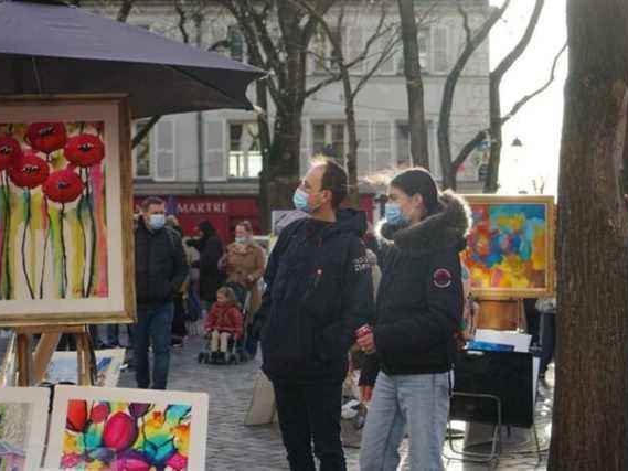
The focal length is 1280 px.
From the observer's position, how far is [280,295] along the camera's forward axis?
6.44 metres

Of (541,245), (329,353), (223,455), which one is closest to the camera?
(329,353)

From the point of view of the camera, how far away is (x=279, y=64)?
2390 cm

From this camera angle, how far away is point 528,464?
31.8ft

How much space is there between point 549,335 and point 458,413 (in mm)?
4758

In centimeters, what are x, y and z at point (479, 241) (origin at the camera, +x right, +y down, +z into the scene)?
(157, 5, 1218)

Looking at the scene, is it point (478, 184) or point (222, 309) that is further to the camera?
point (478, 184)

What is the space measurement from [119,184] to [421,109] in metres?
12.0

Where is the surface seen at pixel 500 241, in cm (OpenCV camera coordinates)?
(176, 5, 1214)

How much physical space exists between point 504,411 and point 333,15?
3539cm

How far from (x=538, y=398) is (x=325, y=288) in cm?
744

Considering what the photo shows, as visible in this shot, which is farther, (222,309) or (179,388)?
(222,309)

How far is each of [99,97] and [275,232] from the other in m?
9.04

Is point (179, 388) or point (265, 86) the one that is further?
point (265, 86)

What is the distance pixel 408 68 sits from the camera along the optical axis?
56.5 feet

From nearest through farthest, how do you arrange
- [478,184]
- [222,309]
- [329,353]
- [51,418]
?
1. [51,418]
2. [329,353]
3. [222,309]
4. [478,184]

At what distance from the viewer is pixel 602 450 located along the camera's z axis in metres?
6.88

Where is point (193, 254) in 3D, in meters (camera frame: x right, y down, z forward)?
(-2.30, 0.36, 24.47)

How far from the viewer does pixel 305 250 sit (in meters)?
6.45

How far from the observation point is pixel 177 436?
5285mm

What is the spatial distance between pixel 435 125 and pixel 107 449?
134 feet

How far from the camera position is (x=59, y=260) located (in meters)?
5.79

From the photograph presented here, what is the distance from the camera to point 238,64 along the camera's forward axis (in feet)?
18.3
